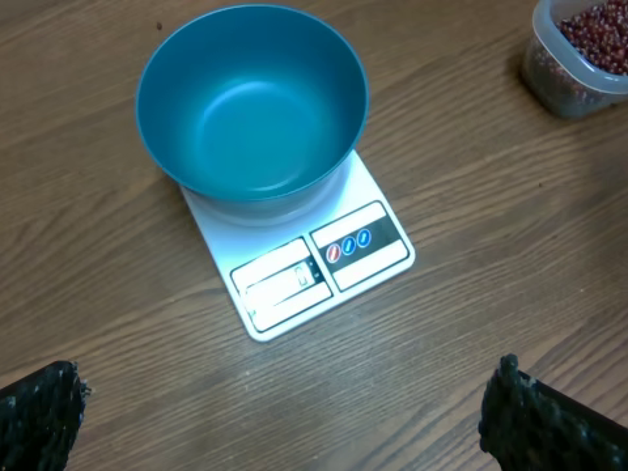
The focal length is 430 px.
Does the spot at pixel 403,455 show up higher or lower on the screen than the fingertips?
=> lower
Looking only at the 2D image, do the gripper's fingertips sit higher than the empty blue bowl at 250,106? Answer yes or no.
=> no
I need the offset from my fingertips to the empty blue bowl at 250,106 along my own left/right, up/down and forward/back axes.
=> 1 inch to the left; 0 inches up; 12 inches forward
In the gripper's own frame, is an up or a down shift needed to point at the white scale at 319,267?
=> down
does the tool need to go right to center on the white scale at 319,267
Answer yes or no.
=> yes
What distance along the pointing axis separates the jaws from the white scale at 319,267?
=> 9 inches
